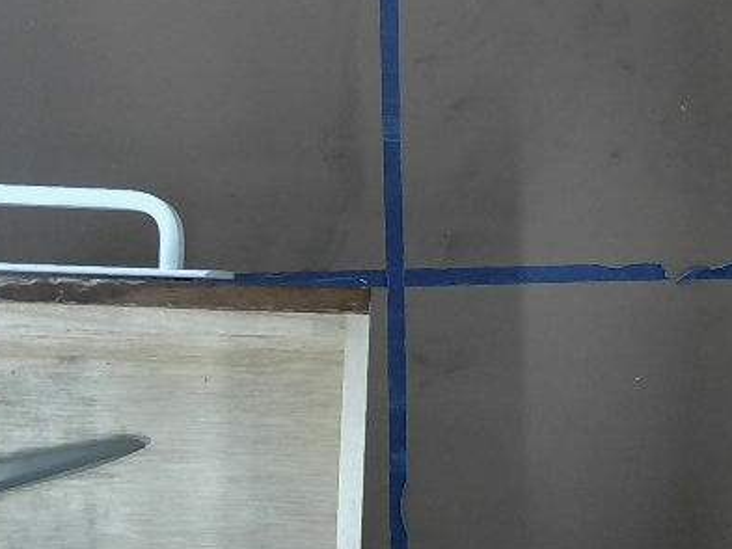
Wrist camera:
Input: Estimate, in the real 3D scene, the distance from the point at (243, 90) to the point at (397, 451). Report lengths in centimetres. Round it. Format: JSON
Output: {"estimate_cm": 22}
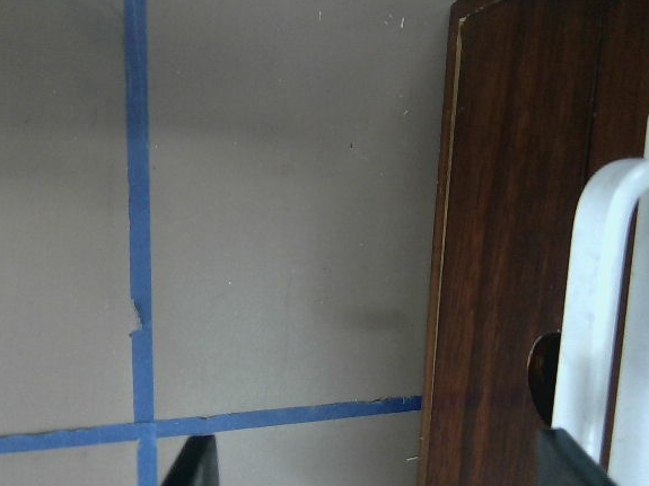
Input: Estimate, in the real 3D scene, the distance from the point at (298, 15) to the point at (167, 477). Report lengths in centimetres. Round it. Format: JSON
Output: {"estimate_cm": 22}
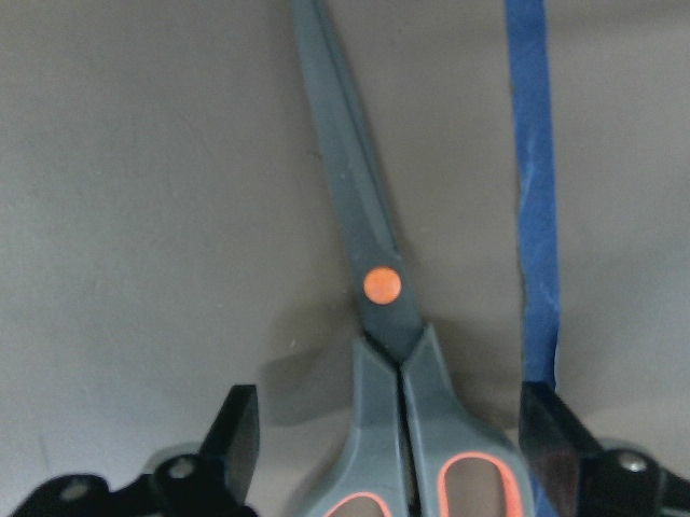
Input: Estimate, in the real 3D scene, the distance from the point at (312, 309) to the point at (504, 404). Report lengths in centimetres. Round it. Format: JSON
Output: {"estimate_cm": 6}
